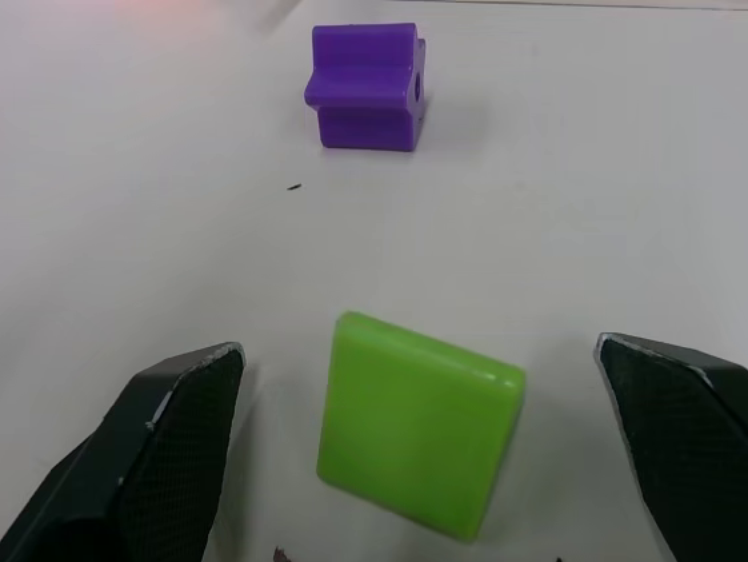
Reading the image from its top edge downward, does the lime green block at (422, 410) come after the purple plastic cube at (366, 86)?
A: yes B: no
A
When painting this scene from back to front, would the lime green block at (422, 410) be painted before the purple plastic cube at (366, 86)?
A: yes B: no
B
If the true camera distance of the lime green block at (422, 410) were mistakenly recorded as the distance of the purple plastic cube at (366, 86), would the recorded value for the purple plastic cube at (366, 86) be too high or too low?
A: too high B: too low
B
